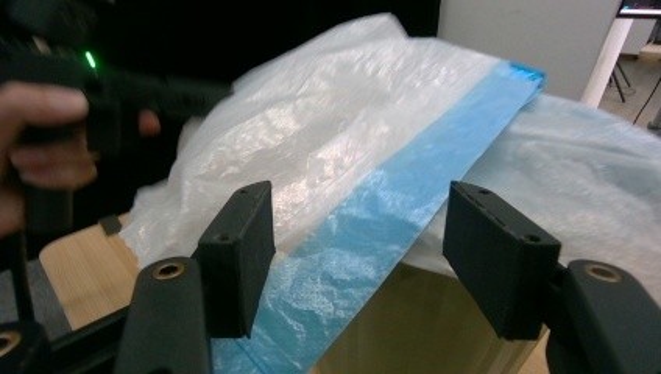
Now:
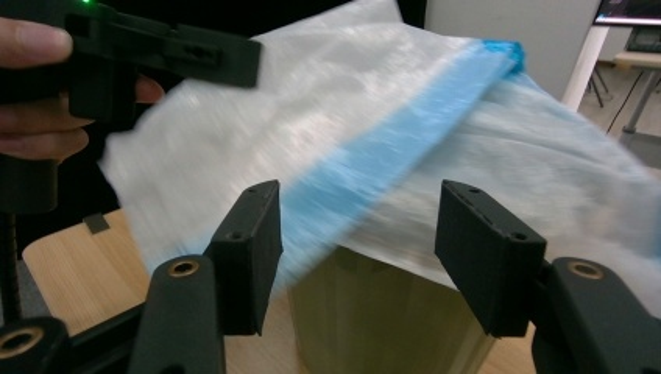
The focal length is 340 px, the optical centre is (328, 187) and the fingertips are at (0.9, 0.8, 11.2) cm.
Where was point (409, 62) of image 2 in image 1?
[431, 78]
